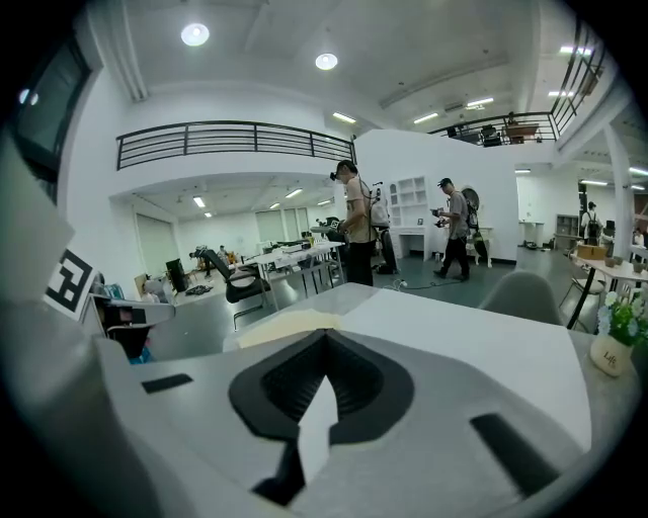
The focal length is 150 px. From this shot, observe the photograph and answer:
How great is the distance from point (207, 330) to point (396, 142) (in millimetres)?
5526

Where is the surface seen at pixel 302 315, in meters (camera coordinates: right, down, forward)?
(-0.087, 0.233, 0.556)

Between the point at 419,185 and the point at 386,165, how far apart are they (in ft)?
3.684

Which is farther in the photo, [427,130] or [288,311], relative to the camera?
[427,130]

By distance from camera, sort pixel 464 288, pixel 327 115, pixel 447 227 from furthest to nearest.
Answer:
pixel 327 115 > pixel 447 227 > pixel 464 288

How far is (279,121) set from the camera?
10.529 ft

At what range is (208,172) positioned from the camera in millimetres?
2455

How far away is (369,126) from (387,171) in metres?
3.793

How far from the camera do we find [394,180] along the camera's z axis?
355.8cm

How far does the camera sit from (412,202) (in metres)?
3.323

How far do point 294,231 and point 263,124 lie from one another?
4.001m

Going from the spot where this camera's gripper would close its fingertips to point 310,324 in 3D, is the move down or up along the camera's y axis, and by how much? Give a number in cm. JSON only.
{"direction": "down", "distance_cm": 18.6}

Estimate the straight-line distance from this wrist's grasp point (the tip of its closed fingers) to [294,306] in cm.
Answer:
56.6

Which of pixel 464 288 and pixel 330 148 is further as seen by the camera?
pixel 330 148

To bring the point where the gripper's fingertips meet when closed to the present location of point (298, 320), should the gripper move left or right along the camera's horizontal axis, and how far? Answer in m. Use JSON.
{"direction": "left", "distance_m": 0.091}

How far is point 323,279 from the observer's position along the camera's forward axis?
290.1 centimetres

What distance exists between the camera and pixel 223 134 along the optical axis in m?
2.459

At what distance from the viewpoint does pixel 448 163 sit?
8.164 feet

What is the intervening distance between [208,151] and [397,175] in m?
4.450

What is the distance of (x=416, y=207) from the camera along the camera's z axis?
10.878ft

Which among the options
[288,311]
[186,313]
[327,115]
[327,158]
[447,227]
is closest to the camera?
[288,311]

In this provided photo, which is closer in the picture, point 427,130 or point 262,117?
point 262,117

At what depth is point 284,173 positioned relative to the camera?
3446 millimetres

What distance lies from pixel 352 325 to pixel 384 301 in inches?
7.03

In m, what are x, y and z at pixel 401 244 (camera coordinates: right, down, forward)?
(1.863, -0.238, 3.500)

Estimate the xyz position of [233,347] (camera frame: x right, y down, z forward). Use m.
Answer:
(-0.286, 0.293, 0.392)

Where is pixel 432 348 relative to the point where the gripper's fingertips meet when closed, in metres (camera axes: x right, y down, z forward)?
(0.277, 0.184, 0.193)
